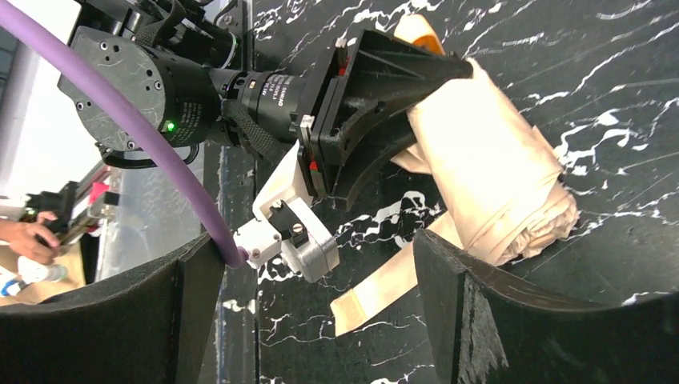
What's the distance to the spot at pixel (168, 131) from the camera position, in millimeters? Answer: The depth is 183 millimeters.
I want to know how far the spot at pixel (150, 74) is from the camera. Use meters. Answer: Maybe 0.173 meters.
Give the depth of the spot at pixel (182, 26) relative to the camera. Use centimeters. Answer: 24.7 centimeters.
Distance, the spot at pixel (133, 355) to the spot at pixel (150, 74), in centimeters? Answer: Best guess: 14.5 centimeters.
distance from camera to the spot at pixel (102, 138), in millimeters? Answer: That's 181 millimeters.
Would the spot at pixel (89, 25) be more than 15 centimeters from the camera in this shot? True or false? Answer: True.
